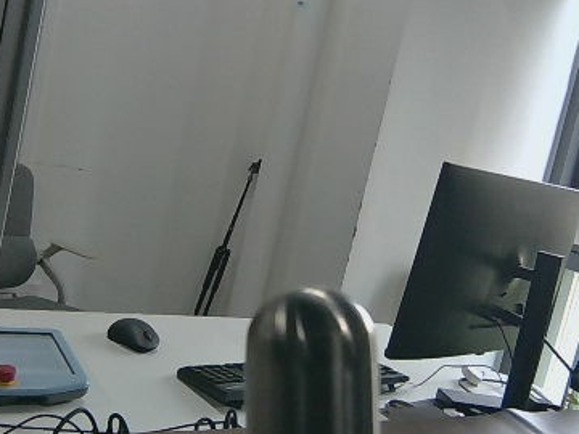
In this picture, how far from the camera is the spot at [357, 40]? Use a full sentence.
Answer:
The camera is separated from the spot at [357, 40] by 2.55 metres.
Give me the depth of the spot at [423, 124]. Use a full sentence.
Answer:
The picture puts the spot at [423, 124] at a depth of 2.57 metres.
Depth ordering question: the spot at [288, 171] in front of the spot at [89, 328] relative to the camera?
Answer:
no
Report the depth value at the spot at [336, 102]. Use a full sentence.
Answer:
The estimated depth of the spot at [336, 102] from the camera is 2.62 metres.
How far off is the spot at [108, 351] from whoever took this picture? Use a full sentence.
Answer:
From where the picture was taken, the spot at [108, 351] is about 1.28 metres away.
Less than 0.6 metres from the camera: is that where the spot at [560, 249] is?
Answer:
no
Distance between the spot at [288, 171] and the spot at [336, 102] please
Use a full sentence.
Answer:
From the spot at [288, 171] to the spot at [336, 102] it is 0.32 metres.
